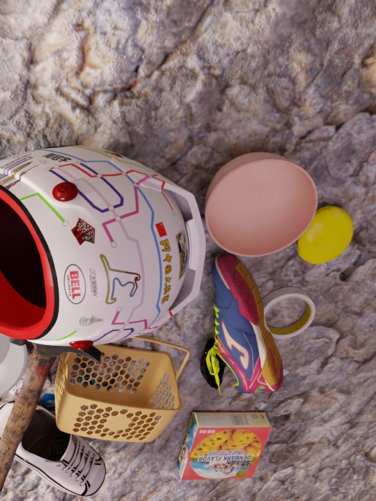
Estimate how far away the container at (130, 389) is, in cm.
97.2
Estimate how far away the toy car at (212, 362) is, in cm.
105.0
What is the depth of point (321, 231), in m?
0.917
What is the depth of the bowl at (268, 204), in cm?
86.5
